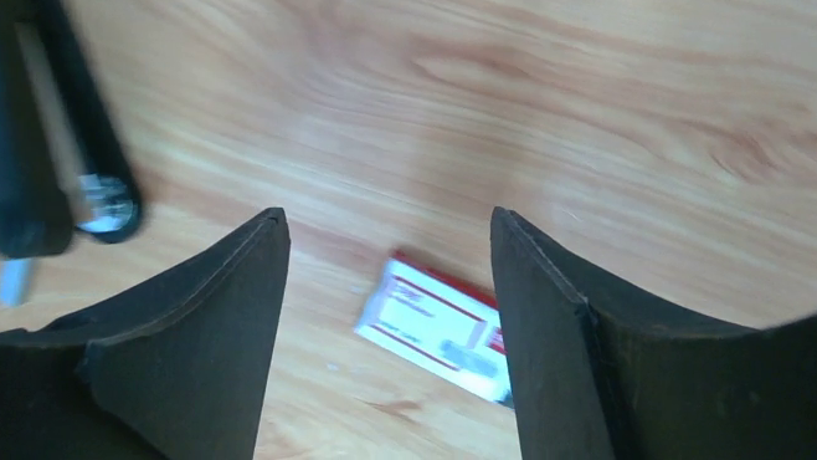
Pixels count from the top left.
Suppose you drive the end effector forward by 3 cm. Would you still come up short of the stapler near 47,168?
Yep
What direction, left or right, puts the gripper in line with the stapler near 47,168?
Left
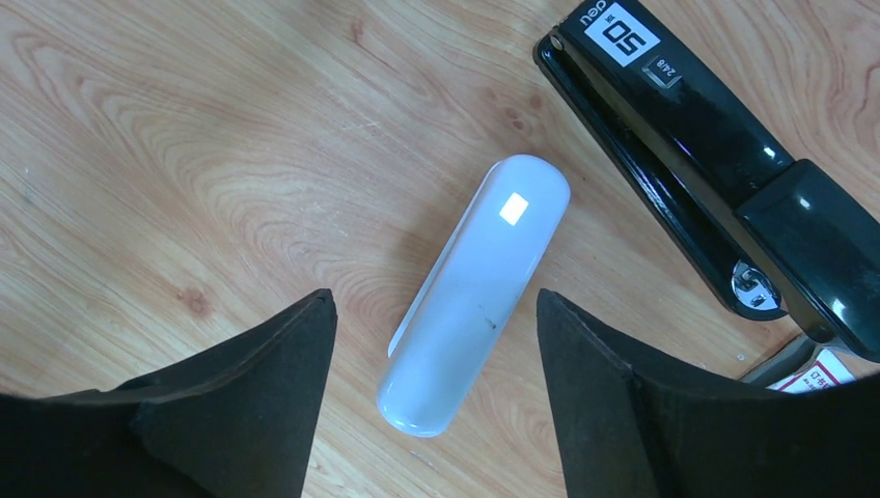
What direction, left or right, puts the gripper in line with the black stapler near 774,233?
Right
